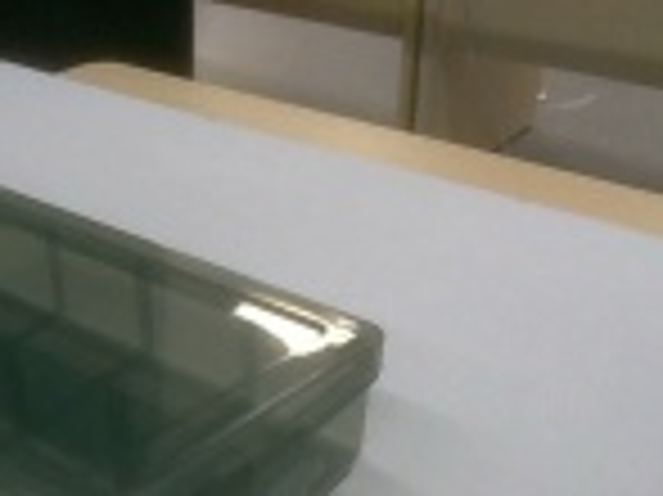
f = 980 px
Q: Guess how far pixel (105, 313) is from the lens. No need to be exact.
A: 0.37m
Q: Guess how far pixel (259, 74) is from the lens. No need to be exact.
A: 2.53m
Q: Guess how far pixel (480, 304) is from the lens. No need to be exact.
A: 0.41m
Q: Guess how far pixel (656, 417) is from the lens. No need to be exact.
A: 0.35m
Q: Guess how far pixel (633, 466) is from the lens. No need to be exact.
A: 0.33m
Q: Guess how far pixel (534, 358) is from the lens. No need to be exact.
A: 0.38m
